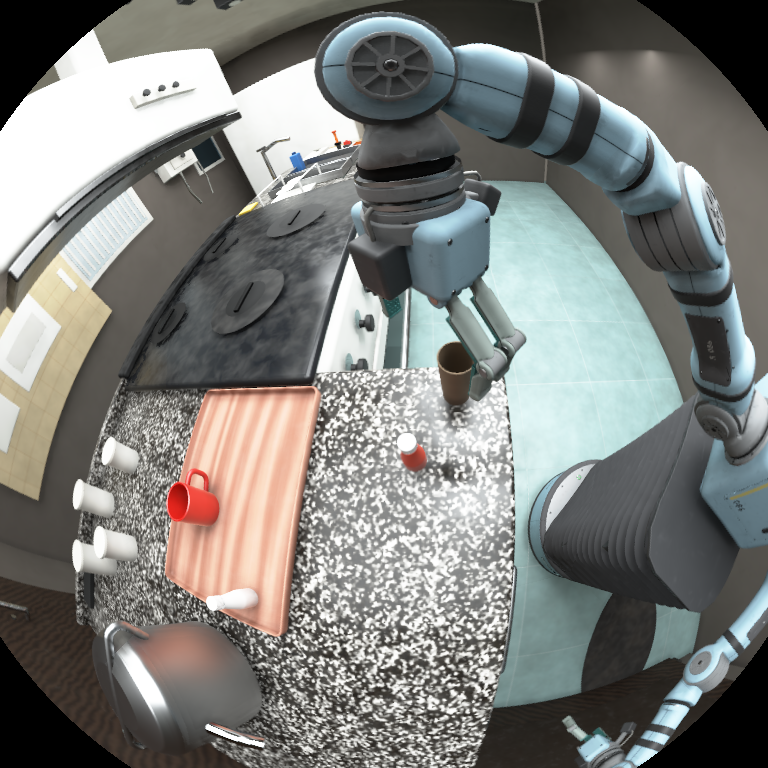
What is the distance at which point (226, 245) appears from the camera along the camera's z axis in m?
1.018

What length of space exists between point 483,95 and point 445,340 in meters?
1.576

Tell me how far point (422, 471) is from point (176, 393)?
710 mm

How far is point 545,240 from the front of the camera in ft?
6.307

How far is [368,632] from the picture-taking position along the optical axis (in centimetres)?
29.5

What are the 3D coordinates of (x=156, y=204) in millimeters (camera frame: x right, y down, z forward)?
(-2276, -1796, 1678)

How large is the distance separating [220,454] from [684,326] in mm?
2291

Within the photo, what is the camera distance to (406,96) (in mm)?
68

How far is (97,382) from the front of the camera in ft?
4.475

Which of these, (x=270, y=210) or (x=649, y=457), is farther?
(x=270, y=210)

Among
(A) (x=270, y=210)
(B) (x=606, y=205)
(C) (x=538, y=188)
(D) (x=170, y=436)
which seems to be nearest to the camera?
(D) (x=170, y=436)

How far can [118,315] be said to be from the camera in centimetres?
153.9

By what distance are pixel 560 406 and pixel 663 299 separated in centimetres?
118.4

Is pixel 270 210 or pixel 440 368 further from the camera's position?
pixel 270 210

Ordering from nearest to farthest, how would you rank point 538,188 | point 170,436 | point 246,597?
point 246,597 < point 170,436 < point 538,188

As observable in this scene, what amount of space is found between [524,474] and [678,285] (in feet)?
3.894

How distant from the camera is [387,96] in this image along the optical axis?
6.8 centimetres

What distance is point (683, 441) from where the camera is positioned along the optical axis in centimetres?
30.3

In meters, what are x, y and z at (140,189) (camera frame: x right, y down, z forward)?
(-2.338, -1.867, 1.430)

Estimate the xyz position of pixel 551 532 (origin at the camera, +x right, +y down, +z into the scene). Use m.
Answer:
(0.581, 0.515, 0.742)

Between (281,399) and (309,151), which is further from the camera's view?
(309,151)

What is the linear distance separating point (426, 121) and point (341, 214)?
3.122 feet

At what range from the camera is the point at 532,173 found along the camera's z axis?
249.6 centimetres
